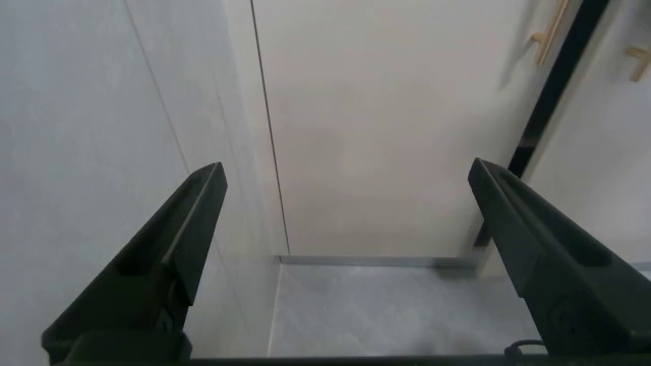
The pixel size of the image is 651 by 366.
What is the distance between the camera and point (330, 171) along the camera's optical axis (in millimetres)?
597

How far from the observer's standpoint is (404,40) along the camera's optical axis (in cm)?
44.3

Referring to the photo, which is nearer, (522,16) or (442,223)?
(522,16)

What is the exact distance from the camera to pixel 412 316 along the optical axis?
75.7 centimetres

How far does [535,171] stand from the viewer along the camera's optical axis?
1.936 ft

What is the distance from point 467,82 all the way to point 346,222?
1.140 feet

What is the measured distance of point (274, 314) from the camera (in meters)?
0.76

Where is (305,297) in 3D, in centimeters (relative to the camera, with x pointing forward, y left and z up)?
(78.1, 4.5, -25.9)

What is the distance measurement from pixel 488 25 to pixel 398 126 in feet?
0.59

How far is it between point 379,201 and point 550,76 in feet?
1.10

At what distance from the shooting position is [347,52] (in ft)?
1.50

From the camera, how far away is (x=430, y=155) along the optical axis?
566mm

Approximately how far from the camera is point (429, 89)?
0.49 metres

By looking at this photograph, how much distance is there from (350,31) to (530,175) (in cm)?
41.7

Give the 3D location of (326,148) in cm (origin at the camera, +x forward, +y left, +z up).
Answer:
(56.3, -0.2, 6.5)

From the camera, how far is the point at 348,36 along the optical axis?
0.44 meters

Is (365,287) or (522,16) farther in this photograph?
(365,287)

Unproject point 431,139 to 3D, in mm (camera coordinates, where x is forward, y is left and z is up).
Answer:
(545, -175, 78)

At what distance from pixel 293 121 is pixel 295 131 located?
0.73 inches

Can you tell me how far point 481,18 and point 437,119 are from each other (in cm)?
14.9

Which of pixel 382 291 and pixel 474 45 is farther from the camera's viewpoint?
pixel 382 291
